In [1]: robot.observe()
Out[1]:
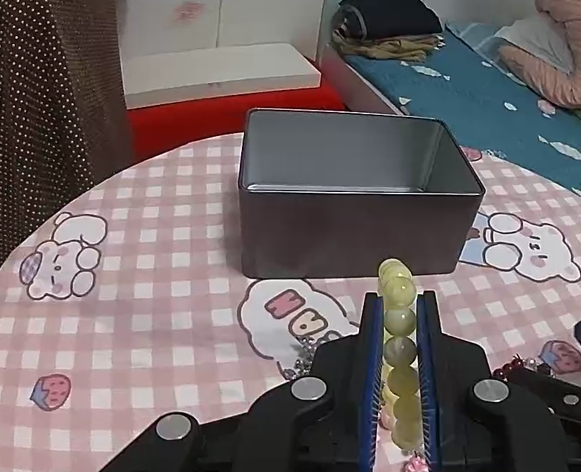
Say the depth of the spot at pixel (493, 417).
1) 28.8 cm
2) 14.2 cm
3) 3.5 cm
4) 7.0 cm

4

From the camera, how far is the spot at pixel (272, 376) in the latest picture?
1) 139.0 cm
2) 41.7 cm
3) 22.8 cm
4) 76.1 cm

3

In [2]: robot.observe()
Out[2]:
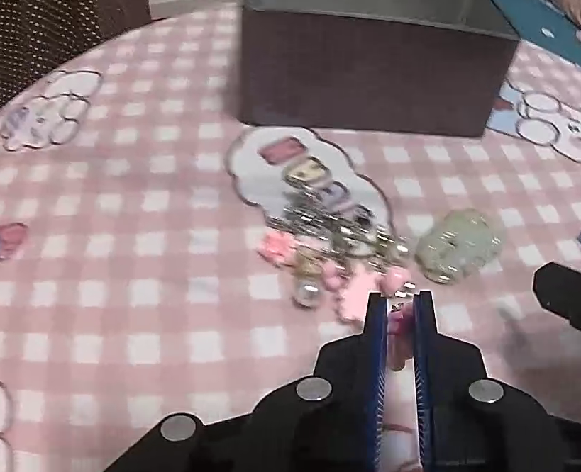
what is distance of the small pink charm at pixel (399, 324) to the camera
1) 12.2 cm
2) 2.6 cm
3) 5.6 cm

1

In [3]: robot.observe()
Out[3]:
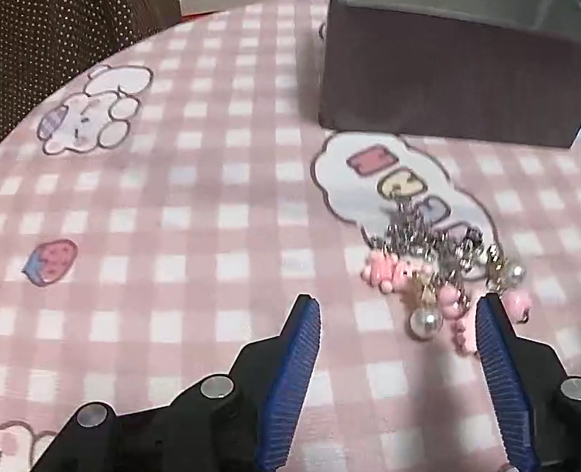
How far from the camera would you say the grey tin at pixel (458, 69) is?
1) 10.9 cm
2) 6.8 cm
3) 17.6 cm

3

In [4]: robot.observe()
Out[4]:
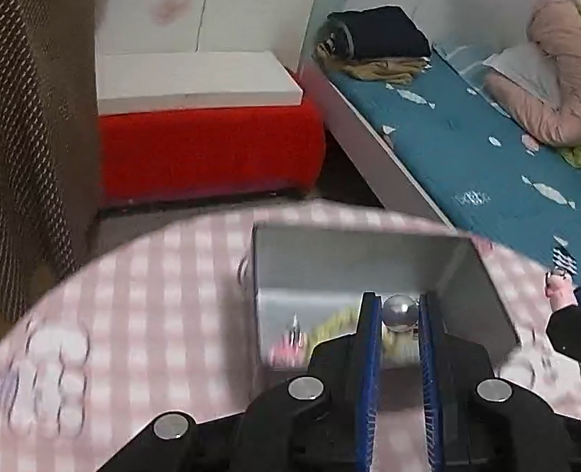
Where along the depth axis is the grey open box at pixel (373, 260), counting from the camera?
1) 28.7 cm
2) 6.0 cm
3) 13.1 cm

1

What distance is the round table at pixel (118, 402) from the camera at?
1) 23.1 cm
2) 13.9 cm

1

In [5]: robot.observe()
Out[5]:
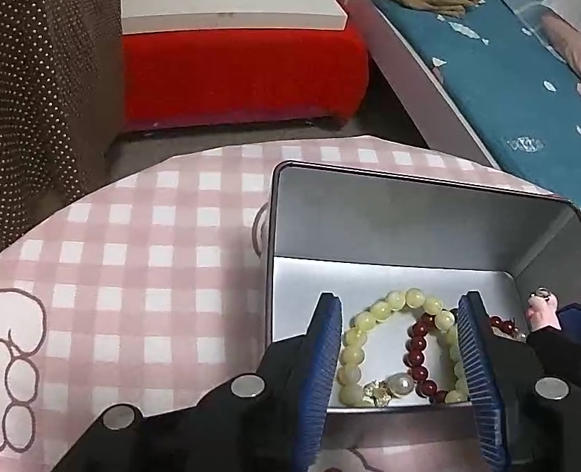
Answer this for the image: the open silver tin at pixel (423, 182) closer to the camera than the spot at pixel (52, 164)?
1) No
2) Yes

2

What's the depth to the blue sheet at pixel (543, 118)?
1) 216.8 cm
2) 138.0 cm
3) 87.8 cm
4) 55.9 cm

3

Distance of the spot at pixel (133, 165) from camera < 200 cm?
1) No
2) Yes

2

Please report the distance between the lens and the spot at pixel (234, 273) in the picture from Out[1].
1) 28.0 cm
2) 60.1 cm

1

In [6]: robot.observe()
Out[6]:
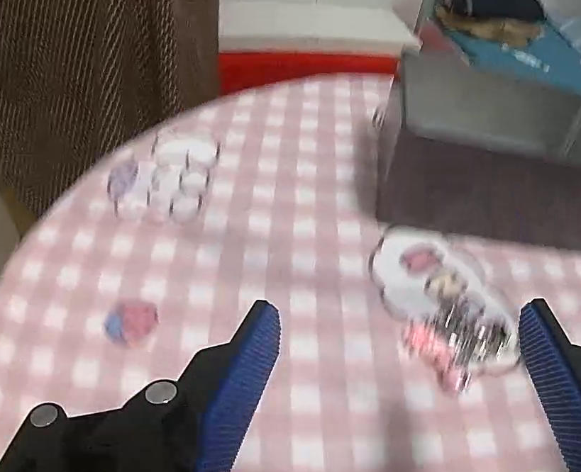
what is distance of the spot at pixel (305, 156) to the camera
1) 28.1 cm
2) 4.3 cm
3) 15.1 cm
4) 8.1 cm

1

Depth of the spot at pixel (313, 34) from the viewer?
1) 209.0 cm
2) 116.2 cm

2

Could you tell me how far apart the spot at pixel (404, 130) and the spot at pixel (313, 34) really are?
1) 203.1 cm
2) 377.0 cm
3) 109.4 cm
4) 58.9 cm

3

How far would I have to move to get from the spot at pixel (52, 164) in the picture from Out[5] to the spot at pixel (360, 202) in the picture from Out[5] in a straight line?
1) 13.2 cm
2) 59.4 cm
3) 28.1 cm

2

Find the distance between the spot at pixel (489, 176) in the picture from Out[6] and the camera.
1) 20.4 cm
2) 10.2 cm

1

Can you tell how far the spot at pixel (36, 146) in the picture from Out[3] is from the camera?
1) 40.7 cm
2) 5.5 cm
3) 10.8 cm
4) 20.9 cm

4

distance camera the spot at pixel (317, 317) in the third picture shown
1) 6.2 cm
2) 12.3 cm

2

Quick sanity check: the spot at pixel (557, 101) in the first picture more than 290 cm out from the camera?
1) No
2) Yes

1

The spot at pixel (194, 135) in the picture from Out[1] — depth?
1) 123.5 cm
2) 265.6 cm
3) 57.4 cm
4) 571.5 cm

1

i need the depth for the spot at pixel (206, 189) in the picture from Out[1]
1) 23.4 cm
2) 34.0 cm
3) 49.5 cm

2

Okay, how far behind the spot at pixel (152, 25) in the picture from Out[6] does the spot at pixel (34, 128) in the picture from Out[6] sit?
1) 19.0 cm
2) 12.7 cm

2

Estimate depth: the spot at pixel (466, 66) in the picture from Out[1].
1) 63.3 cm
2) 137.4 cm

2

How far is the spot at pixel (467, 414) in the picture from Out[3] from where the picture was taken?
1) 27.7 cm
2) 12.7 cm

2

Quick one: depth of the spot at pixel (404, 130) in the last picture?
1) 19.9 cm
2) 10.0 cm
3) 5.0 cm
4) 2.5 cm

1

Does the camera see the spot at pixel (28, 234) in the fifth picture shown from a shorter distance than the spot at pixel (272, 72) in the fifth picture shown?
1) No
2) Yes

2

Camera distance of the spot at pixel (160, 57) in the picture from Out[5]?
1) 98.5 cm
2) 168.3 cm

1

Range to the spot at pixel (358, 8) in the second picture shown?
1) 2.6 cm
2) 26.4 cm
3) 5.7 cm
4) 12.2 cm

2

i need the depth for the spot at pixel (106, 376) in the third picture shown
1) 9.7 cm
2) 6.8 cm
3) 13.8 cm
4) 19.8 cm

3

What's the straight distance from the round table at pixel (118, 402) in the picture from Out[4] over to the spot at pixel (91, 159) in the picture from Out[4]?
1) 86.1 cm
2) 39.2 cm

1

